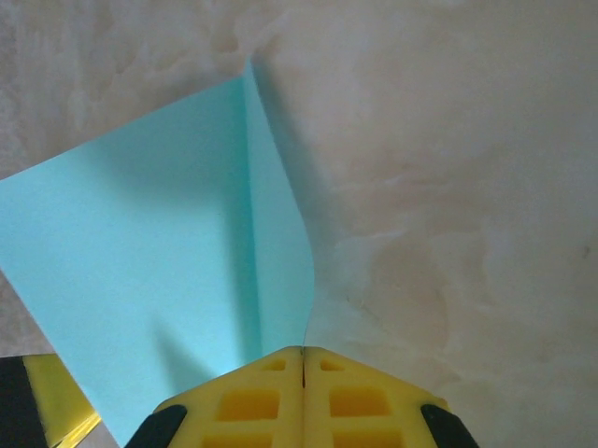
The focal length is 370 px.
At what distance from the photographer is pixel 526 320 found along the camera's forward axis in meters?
0.07

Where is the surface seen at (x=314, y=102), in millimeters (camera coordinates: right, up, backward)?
(4, 35, -101)

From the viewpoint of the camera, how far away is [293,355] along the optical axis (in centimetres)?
8.4

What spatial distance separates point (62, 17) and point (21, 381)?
0.652 ft

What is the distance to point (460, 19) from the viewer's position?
7.6cm

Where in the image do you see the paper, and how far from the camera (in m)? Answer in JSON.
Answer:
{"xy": [150, 260], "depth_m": 0.116}

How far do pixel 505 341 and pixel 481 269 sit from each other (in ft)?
0.05

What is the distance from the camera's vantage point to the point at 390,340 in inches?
3.65

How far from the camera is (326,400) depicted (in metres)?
0.07

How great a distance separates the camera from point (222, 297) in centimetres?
11.9

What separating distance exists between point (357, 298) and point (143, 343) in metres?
0.07

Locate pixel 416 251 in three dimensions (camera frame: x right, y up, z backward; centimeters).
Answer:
(2.8, -0.6, -8.6)

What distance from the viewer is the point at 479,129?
0.247 feet

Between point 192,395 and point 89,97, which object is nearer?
point 192,395

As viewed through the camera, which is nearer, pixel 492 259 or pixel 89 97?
pixel 492 259

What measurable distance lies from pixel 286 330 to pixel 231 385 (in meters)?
0.04

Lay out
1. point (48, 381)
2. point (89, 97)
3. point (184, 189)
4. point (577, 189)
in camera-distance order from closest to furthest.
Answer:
point (577, 189) → point (184, 189) → point (48, 381) → point (89, 97)

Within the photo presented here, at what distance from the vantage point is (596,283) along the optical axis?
6.5 centimetres
